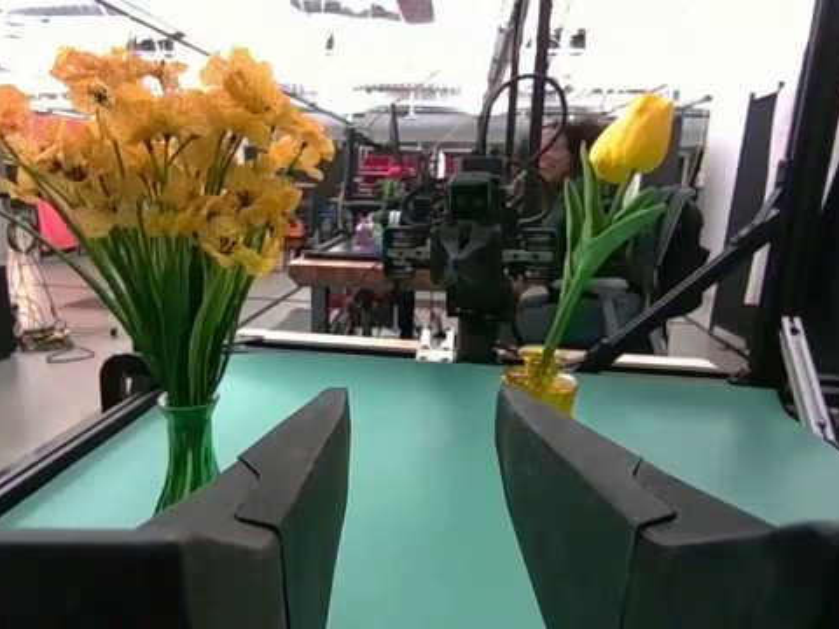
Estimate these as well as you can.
how far forward along the gripper's pointing direction is the yellow tulip at <628, 151> relative to the finger tips
Measure in cm. Number only.

34.4

The yellow tulip at <628, 151> — how much sideways and how much up or down to line up (cm)? Number only. Use signs: + is right and down.

(17.6, -3.0)

